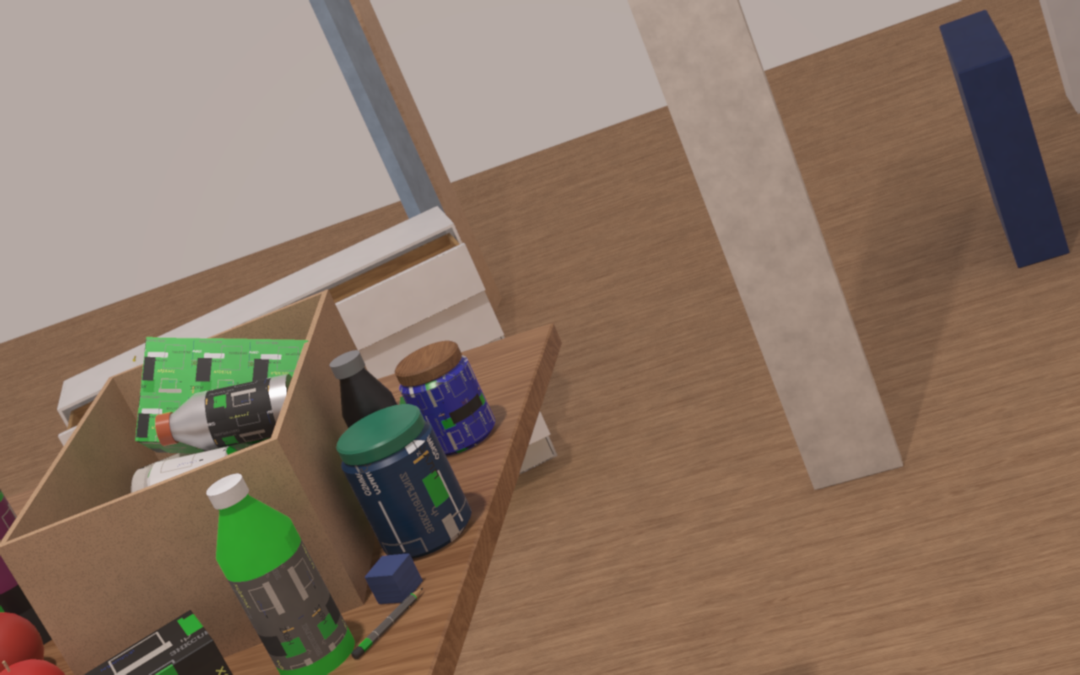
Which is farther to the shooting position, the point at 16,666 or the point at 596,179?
the point at 596,179

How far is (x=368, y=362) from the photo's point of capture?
301.7 cm

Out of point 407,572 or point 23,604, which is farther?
point 23,604

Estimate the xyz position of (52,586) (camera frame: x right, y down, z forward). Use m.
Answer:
(-0.414, 0.212, 1.261)

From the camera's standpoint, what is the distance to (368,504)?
130.0 centimetres

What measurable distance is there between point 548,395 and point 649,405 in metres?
0.363

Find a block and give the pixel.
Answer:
[393,579]

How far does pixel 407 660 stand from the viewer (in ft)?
3.814

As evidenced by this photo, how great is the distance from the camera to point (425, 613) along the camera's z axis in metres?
1.218

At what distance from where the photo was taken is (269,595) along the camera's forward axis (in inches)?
45.77

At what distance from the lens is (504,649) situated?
265.9 cm

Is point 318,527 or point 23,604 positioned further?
point 23,604

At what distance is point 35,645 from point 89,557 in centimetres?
18.5

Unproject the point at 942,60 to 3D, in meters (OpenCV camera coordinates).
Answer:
(1.320, -0.910, 4.878)

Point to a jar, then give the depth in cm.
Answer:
[403,481], 128.2 cm

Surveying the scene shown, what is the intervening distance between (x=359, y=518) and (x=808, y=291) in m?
1.383

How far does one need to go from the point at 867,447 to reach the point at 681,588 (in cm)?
42.4

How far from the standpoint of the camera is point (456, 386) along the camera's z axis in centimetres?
146.3

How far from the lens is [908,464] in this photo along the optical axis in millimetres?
2683
